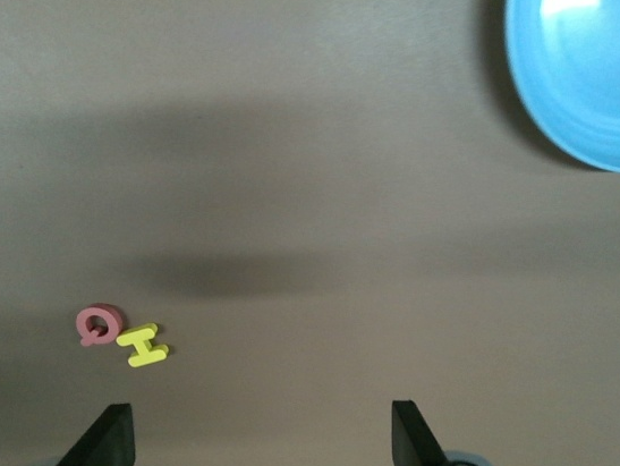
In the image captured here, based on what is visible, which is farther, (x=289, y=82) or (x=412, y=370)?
(x=412, y=370)

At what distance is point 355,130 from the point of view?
28.4cm

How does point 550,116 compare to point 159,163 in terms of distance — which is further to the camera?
point 159,163

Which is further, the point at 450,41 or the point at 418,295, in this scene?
the point at 418,295

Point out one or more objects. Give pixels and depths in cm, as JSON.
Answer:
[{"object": "blue plate", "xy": [591, 65], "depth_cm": 26.6}]

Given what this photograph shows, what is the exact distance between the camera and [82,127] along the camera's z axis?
281 millimetres

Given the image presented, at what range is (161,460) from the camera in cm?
37.7

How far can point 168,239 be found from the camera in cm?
30.7

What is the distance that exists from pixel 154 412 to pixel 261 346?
0.11 metres

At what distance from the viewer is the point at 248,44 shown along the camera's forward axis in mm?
266

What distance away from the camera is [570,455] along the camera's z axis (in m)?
0.38

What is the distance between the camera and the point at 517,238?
0.31 m

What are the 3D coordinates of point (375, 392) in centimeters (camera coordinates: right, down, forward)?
(5.3, 13.0, 35.3)

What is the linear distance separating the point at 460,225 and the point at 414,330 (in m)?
0.09

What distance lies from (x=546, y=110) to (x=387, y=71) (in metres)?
0.10

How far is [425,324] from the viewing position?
0.33 m

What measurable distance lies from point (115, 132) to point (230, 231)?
0.10 meters

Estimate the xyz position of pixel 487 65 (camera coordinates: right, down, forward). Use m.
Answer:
(0.107, -0.101, 0.271)
